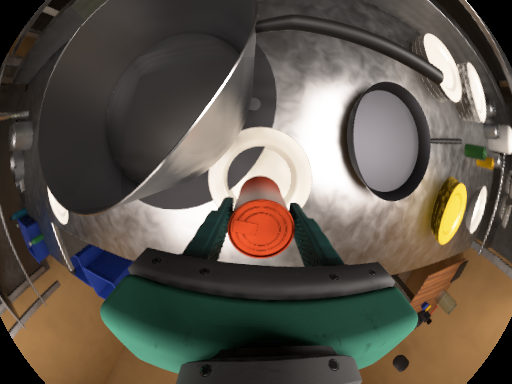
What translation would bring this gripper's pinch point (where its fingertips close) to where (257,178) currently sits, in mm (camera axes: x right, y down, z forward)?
(-4, -41, 49)

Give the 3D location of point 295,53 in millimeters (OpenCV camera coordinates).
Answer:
(96, -338, 316)

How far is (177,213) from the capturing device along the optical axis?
430 mm

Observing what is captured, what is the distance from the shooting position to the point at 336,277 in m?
0.066

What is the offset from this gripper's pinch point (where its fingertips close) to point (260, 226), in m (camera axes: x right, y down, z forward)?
(-0.002, 0.014, -0.038)

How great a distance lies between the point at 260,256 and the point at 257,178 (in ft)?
0.394

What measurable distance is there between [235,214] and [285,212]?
0.160 ft

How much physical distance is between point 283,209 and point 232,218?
0.166ft

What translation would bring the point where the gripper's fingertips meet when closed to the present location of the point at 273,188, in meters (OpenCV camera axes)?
(0.016, -0.025, 0.009)

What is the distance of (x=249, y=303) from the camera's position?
0.170 ft

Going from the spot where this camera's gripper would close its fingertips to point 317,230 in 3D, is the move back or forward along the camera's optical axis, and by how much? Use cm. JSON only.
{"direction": "back", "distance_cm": 7.1}

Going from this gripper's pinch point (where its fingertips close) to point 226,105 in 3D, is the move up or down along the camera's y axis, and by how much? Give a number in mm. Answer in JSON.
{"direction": "up", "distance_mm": 106}

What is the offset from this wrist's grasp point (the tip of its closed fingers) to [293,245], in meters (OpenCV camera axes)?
(0.097, 0.127, 0.244)

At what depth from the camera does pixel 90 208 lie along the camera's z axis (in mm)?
154

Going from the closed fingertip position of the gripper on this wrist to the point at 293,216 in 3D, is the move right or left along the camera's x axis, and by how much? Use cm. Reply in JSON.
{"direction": "right", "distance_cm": 3.4}

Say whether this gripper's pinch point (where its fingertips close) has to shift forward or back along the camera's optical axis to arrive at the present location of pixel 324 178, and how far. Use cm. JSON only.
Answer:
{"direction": "forward", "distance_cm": 19.3}

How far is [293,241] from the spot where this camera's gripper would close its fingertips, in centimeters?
28.3

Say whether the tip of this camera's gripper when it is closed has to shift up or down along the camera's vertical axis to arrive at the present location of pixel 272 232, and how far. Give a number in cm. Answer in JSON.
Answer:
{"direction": "down", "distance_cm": 2.0}

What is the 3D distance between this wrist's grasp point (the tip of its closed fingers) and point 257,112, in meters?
0.244

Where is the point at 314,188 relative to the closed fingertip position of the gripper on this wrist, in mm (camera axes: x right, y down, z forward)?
(138, -30, 200)
